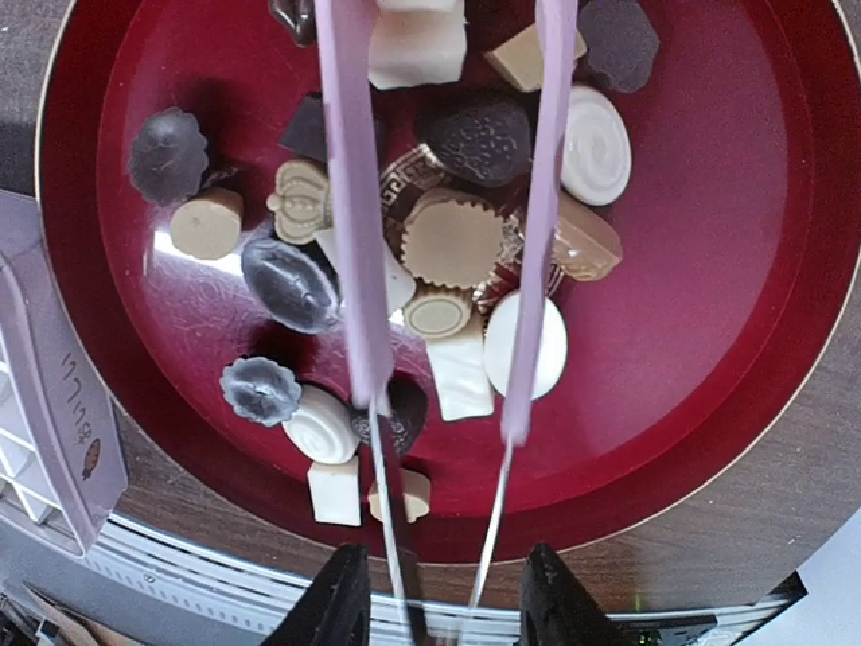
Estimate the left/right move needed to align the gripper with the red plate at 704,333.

0.107 m right

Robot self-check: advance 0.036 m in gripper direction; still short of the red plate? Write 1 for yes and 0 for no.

1

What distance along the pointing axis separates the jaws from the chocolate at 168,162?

approx. 0.060 m

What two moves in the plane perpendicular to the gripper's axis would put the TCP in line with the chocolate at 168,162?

0.081 m left / 0.084 m up

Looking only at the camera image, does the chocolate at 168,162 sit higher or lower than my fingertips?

higher

